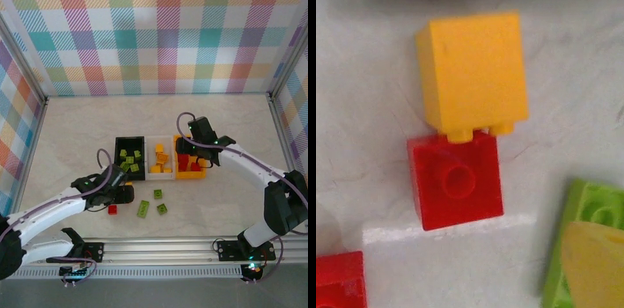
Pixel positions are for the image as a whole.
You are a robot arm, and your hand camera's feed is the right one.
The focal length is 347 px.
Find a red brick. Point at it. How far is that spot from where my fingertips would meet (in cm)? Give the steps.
Where the fingertips would meet: pixel (424, 240), depth ≈ 9.3 cm
Red brick: pixel (455, 181), depth ≈ 13.1 cm
Forward = object depth - fingertip depth = 13.1 - 9.3 = 3.8 cm
Right of the fingertips ≈ 1.2 cm
Down from the fingertips ≈ -0.8 cm
Distance = sqrt(forward^2 + right^2 + down^2) = sqrt(3.8^2 + 1.2^2 + (-0.8)^2) = 4.1 cm
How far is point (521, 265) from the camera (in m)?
0.16
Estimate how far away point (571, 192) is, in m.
0.16
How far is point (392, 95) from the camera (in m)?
0.14
